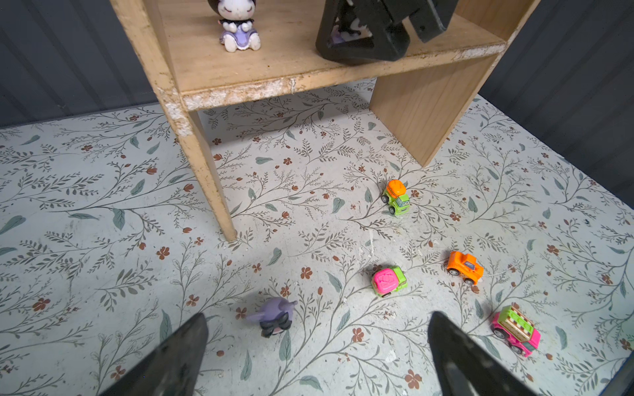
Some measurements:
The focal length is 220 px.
the small orange car offset left or right: right 211 mm
the lilac-backed figurine at (274, 316) horizontal side vs hand: left
range to the small orange car: 316 mm
